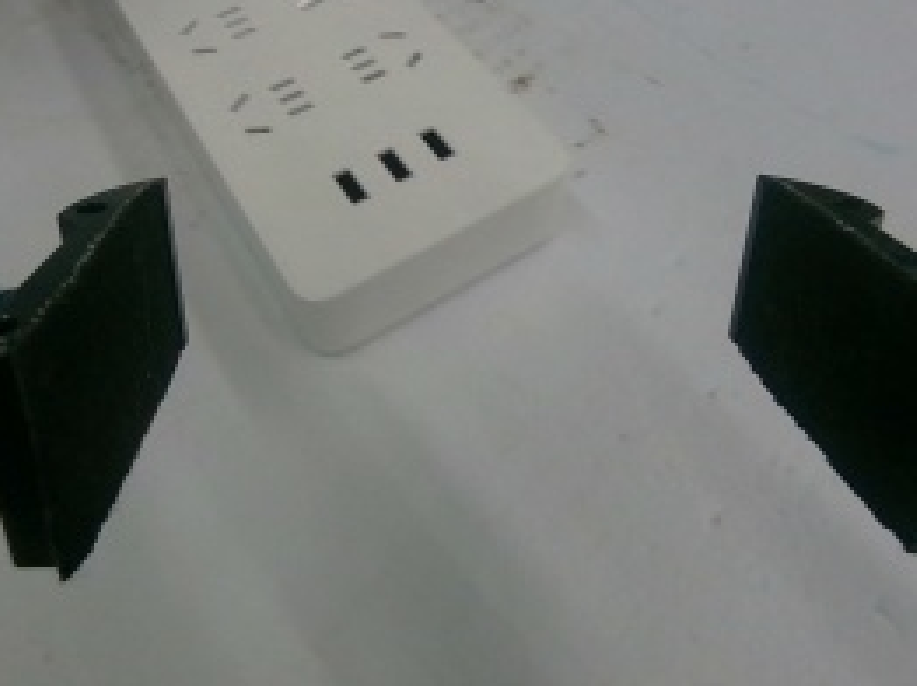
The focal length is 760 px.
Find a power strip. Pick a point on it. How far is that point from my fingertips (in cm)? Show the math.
Where the fingertips would meet: pixel (458, 309), depth ≈ 11.2 cm
Power strip: pixel (390, 169), depth ≈ 21.3 cm
Ahead = object depth − fingertip depth = 21.3 − 11.2 = 10.1 cm
Right of the fingertips ≈ -1.1 cm
Down from the fingertips ≈ -3.3 cm
Total distance = √(ahead² + right² + down²) = √(10.1² + (-1.1)² + (-3.3)²) = 10.7 cm
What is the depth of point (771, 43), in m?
0.27
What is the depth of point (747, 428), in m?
0.20
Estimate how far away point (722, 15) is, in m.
0.28
